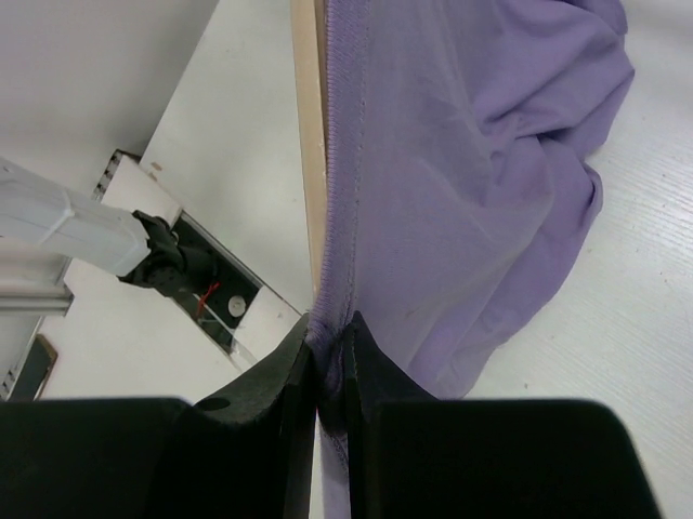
Find the distance between the surface at (340, 233) and the surface at (221, 353). (in inches) 21.3
how far is the surface at (67, 84) from the surface at (253, 196) in real life
(in inches) 14.1
What distance is there between the surface at (527, 27) and the surface at (334, 262)? (in inches) 13.4
So how far away from us is the surface at (527, 27) in this picture? (in inches) 13.9
Looking at this photo, is the surface at (221, 353) or the surface at (340, 233) farther from where the picture was taken? surface at (221, 353)
What distance is the surface at (334, 262) from the camera at? (in inches) 4.7
how far away is the surface at (127, 338) from the camera in this shot
(in inches) 27.9
the surface at (67, 84) further than 20 inches from cam Yes
